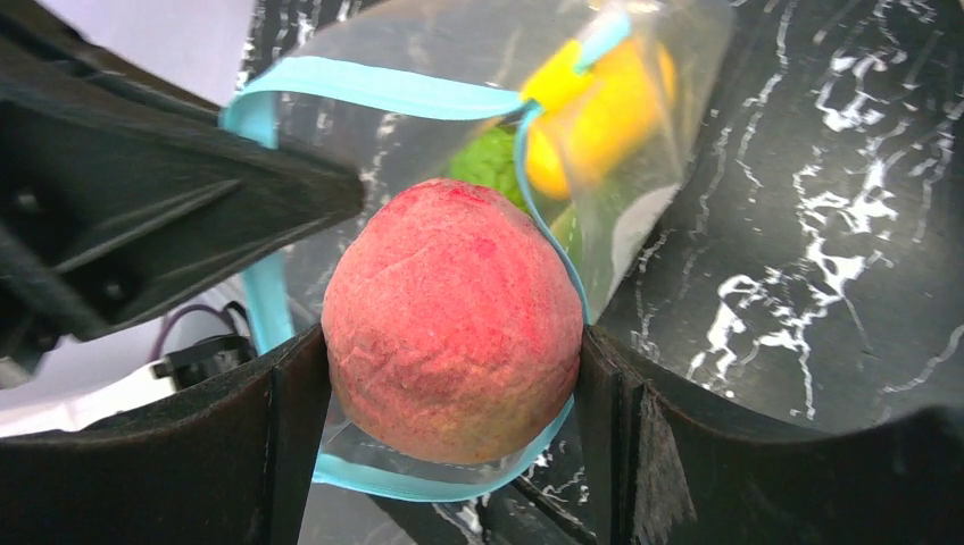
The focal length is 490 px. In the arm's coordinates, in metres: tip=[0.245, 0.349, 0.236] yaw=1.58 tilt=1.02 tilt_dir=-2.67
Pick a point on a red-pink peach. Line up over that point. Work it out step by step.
Red-pink peach: pixel (453, 320)
Going straight down, the gripper lands at: (455, 334)
Gap right in the picture ~ 0.024 m
Gap up in the picture ~ 0.008 m
Picture right, in the arm's axes = (cos(yaw), sin(yaw)) = (cos(1.58), sin(1.58)) = (-0.009, 1.000)
Picture up, in the arm's axes = (-sin(yaw), cos(yaw)) = (-1.000, -0.009)
Move = gap right * picture right + gap up * picture up = 0.024 * (-0.009, 1.000) + 0.008 * (-1.000, -0.009) = (-0.008, 0.024) m
New position = tip + move = (0.245, 0.349) + (-0.008, 0.024) = (0.237, 0.373) m
Distance to move = sqrt((-0.008)**2 + 0.024**2) = 0.025 m
Lined up already (within 0.02 m)? 0.025 >= 0.02, so no
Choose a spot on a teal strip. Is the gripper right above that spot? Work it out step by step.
Teal strip: pixel (375, 89)
Going straight down, the gripper lands at: (455, 334)
Gap right in the picture ~ 0.006 m, after correcting for the viewing angle (in raw pixels, the point is left of the landing spot)
Gap up in the picture ~ 0.061 m
Picture right, in the arm's axes = (cos(yaw), sin(yaw)) = (cos(1.58), sin(1.58)) = (-0.009, 1.000)
Picture up, in the arm's axes = (-sin(yaw), cos(yaw)) = (-1.000, -0.009)
Move = gap right * picture right + gap up * picture up = 0.006 * (-0.009, 1.000) + 0.061 * (-1.000, -0.009) = (-0.061, 0.005) m
New position = tip + move = (0.245, 0.349) + (-0.061, 0.005) = (0.184, 0.354) m
Distance to move = sqrt((-0.061)**2 + 0.005**2) = 0.061 m
Lined up (within 0.02 m)? 0.061 >= 0.02, so no
